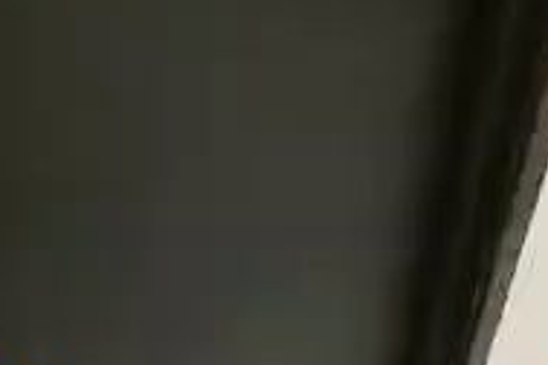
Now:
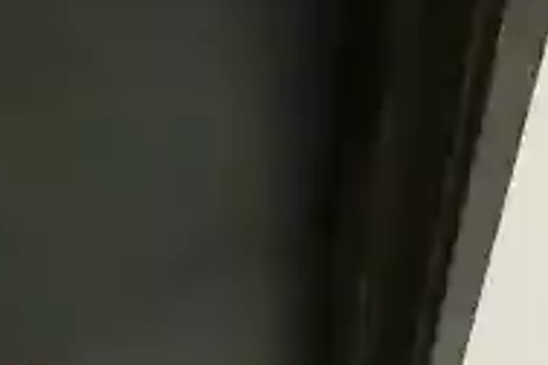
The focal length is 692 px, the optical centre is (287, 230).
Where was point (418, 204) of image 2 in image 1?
out of view
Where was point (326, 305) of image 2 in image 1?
[472, 42]
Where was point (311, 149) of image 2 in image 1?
out of view
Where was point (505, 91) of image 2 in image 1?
out of view
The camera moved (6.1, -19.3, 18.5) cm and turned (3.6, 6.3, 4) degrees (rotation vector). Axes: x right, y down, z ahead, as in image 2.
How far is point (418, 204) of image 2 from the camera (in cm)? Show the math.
Same point in image 1: out of view, so can't triangulate
Depth by eye ~ 38.2 cm
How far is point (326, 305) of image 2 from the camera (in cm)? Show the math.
Same point in image 1: (472, 42)
Lens distortion: small
Corrected for the turn = (472, 42) rotated by (-3.6, -6.3, -4) degrees = (379, 82)
Disparity in y = 82 - 305 = -223 px
Pixels from centre = 82 - 230 = -148 px
Depth = (focal length * move down - pixels from centre * move ahead) / disparity = (692 * (-19.3) - (-148) * 18.5) / (-223) = (-13355.6 - (-2738)) / (-223) = -10617.6 / (-223) = 47.6 cm
